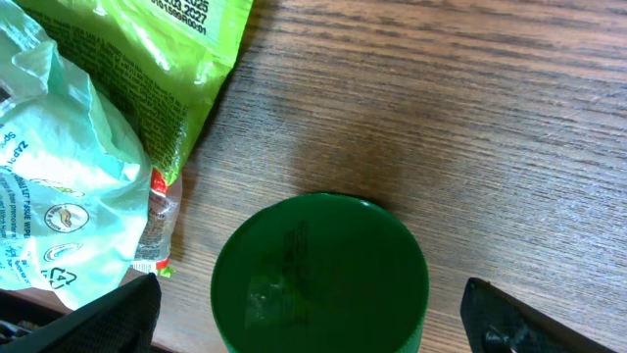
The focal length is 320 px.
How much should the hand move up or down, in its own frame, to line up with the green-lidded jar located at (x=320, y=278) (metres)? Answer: Go 0.002 m up.
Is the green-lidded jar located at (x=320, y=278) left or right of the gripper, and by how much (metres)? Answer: Estimate: 0.003 m right.
